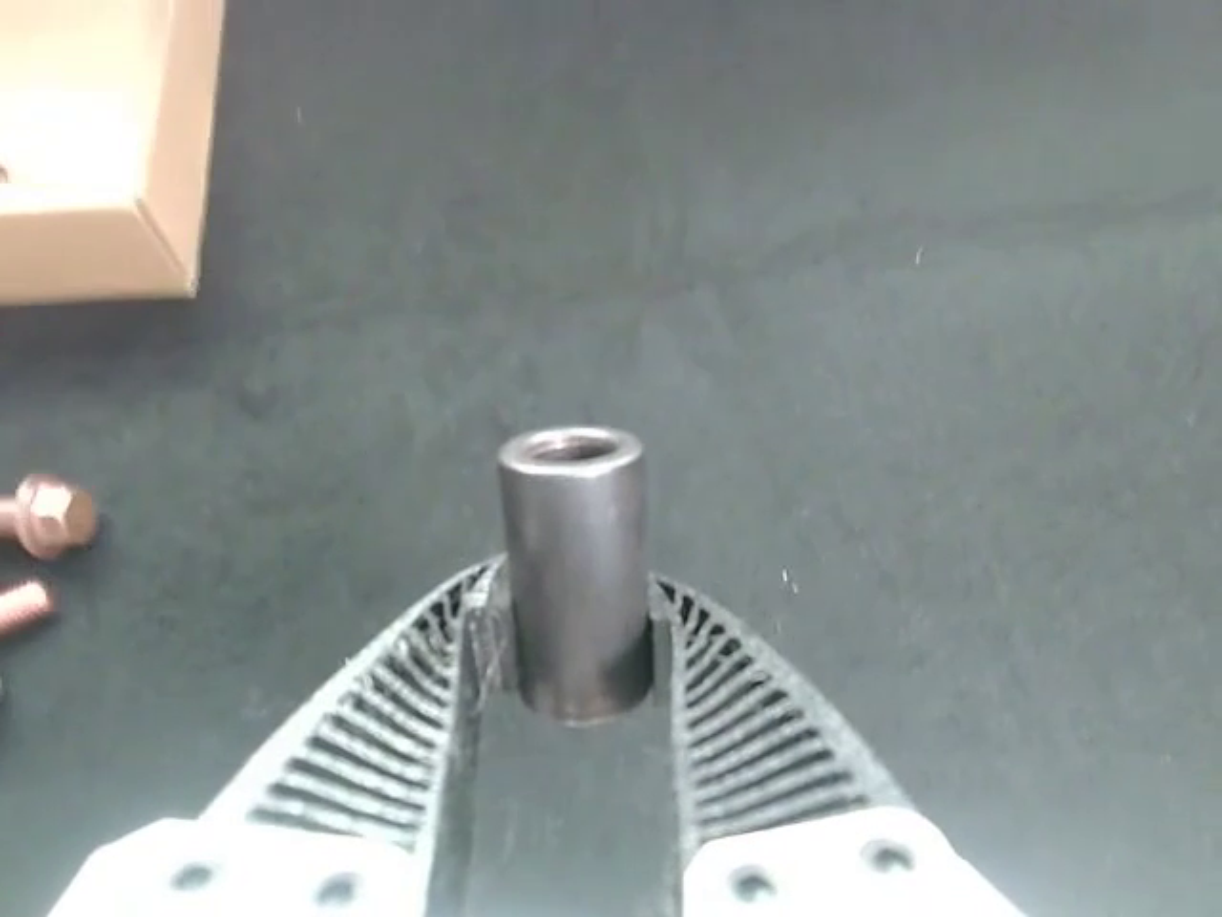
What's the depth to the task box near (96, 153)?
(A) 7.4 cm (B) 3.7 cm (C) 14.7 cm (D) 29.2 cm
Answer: D
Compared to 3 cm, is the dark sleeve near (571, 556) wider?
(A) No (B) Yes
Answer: A
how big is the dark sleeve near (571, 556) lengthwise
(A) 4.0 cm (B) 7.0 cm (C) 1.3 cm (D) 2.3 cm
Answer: A
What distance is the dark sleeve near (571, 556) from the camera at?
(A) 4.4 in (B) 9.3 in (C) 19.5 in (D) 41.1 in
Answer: A
